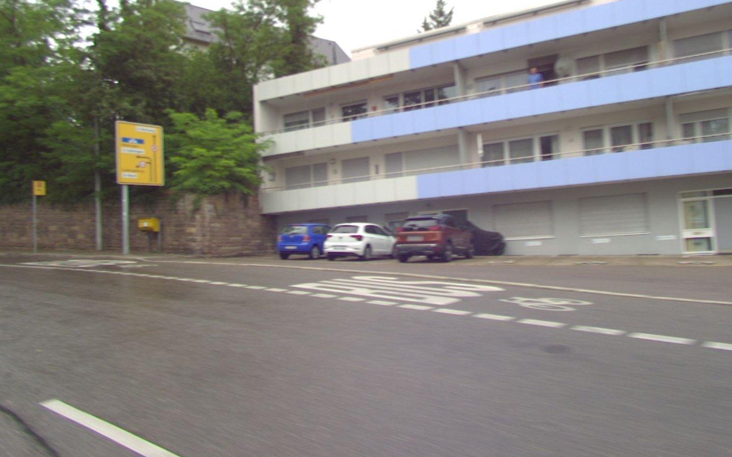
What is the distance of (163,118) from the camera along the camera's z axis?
24.9 meters

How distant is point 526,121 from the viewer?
20601 millimetres

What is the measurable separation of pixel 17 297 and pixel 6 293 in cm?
89

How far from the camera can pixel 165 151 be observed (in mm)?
23801

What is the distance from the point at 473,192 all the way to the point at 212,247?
37.5 ft

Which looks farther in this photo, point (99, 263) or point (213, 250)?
point (213, 250)

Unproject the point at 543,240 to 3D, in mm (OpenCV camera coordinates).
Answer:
(7292, 455, 20581)

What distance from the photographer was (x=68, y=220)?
86.1 feet

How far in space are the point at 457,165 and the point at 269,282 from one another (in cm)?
1311

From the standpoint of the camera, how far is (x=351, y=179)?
23198 millimetres

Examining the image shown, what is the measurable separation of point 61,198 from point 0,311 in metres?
19.7

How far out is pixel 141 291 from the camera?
1074 cm

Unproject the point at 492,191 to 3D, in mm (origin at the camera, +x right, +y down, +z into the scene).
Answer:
(5060, -1445, 20063)

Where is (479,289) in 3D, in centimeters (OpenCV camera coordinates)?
(214, 110, 954)

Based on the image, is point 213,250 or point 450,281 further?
point 213,250

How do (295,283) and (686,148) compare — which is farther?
(686,148)

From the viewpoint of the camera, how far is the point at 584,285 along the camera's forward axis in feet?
30.7

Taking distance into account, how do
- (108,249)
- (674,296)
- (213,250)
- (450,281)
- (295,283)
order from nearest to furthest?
(674,296)
(450,281)
(295,283)
(213,250)
(108,249)

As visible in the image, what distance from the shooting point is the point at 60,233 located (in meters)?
26.5

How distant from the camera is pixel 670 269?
1173cm

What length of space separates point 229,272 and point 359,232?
19.3ft

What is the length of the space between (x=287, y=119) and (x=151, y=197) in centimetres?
774

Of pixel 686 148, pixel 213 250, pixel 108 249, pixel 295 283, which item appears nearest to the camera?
pixel 295 283
